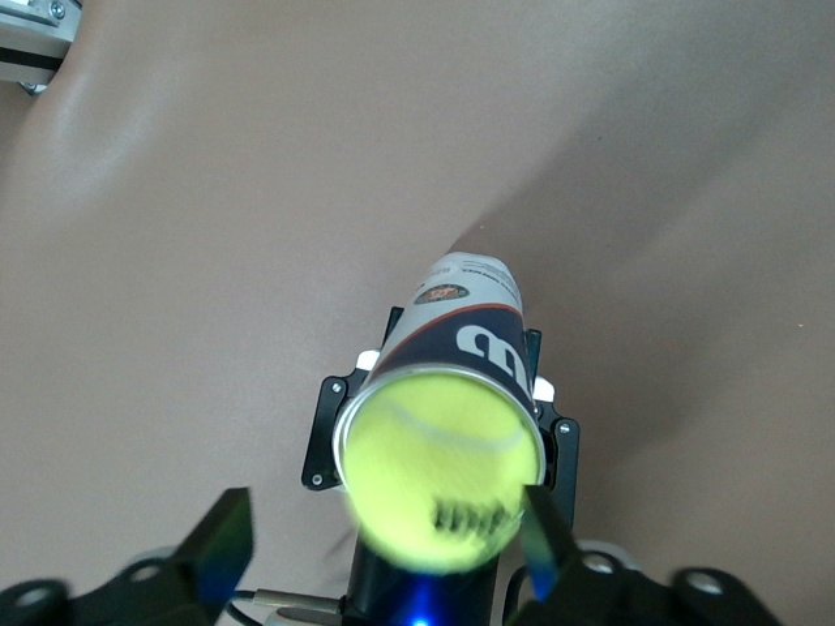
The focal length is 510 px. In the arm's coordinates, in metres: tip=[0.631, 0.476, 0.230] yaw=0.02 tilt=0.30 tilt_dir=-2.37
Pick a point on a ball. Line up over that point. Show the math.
Ball: pixel (439, 450)
Going straight down, the gripper lands at: (387, 498)
Offset right in the picture ≈ 0.017 m
Offset up in the picture ≈ 0.022 m
Picture right, in the arm's axes = (cos(yaw), sin(yaw)) = (cos(0.02), sin(0.02)) = (1.000, 0.020)
Picture up, in the arm's axes = (-sin(yaw), cos(yaw)) = (-0.020, 1.000)
Move = offset right × picture right + offset up × picture up = 0.017 × (1.000, 0.020) + 0.022 × (-0.020, 1.000) = (0.017, 0.022) m
Target = tip + move = (0.631, 0.476) + (0.017, 0.022) = (0.648, 0.498) m
Length of the move = √(0.017² + 0.022²) = 0.028 m
Lined up already (within 0.02 m)? 0.028 ≥ 0.02, so no
